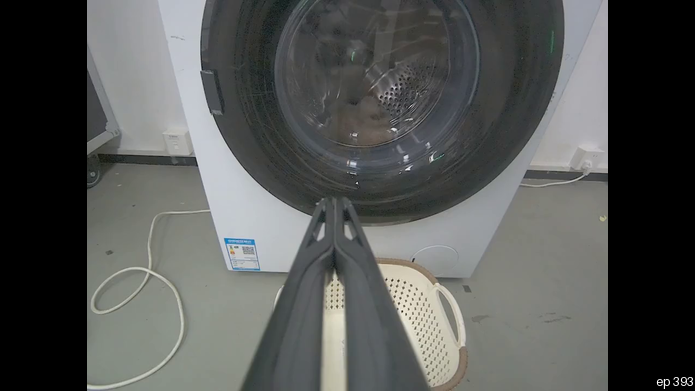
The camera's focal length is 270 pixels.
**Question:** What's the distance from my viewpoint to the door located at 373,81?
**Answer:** 44.5 cm

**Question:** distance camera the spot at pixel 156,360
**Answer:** 50.5 cm

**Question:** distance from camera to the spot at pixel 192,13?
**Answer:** 34.0 cm

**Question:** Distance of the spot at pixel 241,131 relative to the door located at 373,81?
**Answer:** 23.2 cm

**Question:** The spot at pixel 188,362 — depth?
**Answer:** 50.8 cm

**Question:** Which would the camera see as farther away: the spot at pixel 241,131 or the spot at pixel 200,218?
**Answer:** The spot at pixel 200,218

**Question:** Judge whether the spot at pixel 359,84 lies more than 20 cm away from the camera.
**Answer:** Yes

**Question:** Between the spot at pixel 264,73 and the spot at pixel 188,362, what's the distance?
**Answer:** 56.1 cm

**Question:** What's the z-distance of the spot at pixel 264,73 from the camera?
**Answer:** 38.9 cm

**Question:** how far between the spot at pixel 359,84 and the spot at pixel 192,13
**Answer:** 26.2 cm

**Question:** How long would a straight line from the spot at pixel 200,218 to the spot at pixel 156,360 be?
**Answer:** 43.4 cm

